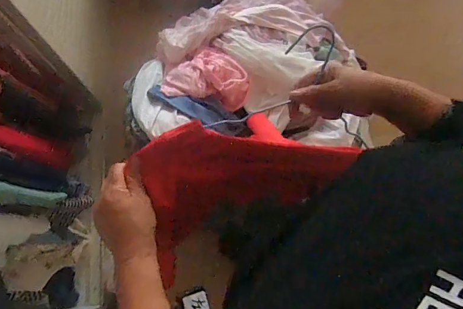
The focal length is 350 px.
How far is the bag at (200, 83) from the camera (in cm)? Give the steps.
Endpoints: (165, 75), (247, 95)
Real size ≈ 23.1 cm
Apparent size = √((247 - 165)² + (95 - 75)²) = 84 px
Depth = focal length · real size / apparent size = 350 · 23.1 / 84 = 96.3 cm
